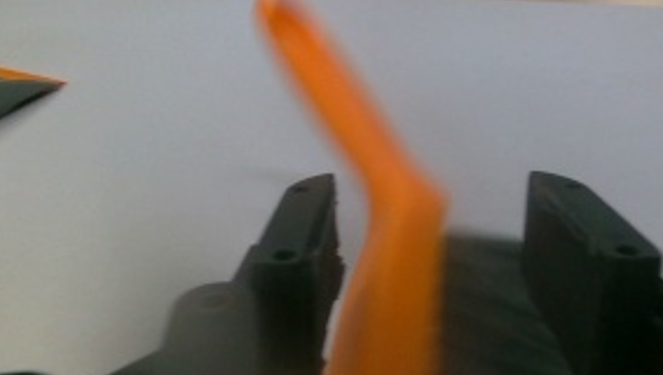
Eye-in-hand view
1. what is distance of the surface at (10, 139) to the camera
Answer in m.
0.305 m
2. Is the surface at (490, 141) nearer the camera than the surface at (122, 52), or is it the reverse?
the surface at (490, 141)
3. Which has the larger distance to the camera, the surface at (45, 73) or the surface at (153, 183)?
the surface at (45, 73)
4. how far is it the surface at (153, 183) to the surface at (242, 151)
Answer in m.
0.044 m
